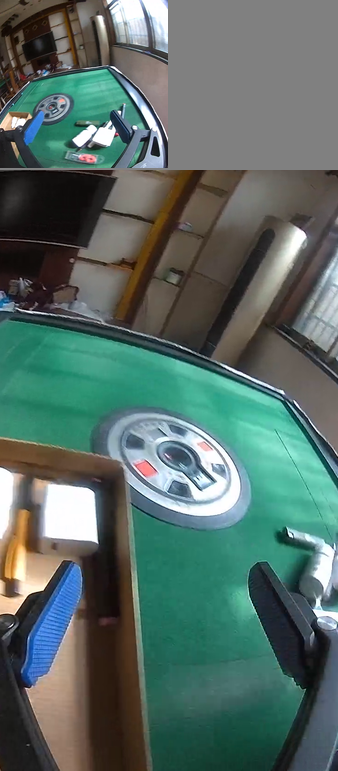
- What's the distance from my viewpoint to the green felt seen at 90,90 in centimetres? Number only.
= 44
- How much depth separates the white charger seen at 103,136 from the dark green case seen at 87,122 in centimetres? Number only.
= 8
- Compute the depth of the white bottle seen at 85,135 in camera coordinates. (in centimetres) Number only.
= 19
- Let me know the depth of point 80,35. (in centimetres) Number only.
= 199
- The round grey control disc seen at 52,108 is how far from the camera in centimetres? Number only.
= 35
